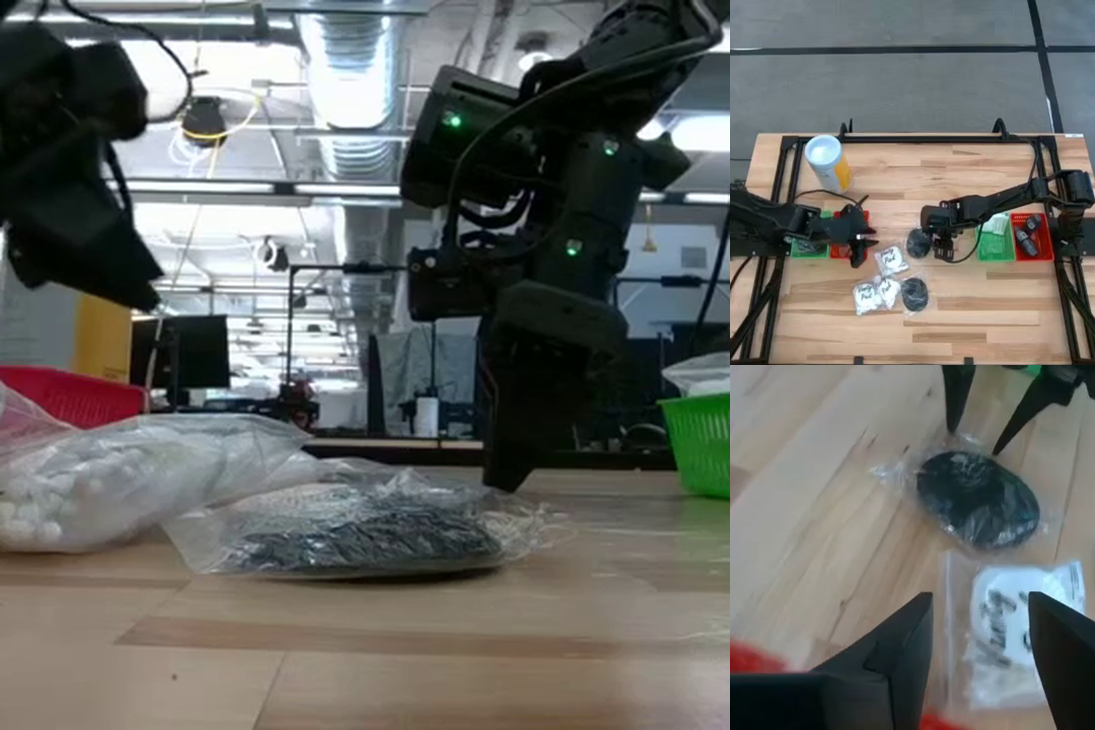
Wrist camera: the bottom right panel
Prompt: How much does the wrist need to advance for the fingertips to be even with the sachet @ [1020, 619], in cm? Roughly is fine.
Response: 7

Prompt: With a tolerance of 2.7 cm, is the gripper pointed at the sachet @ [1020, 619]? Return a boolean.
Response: false

